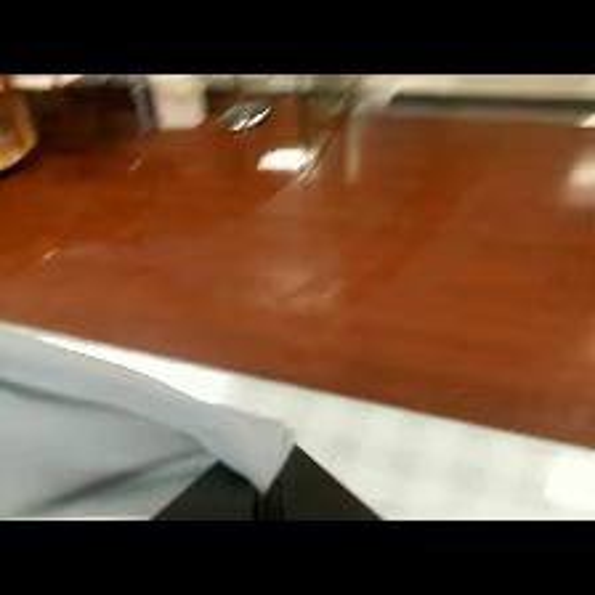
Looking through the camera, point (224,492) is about 144mm away.
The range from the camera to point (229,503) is 138mm.
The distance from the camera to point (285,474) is 159mm.
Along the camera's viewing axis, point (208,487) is 147mm out.
